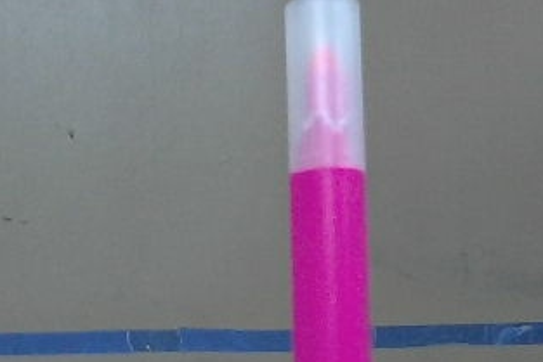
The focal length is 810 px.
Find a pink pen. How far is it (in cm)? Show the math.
Pixel: (321, 19)
Edges: (294, 314), (369, 311)
Span in pixels = √((369 - 294)² + (314 - 311)²) = 75 px
Physical span ≈ 1.4 cm
Distance = focal length · physical span / span in pixels = 810 · 1.4 / 75 = 15.1 cm
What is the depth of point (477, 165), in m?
0.372
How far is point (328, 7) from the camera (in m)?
0.163
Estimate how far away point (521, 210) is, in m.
0.372
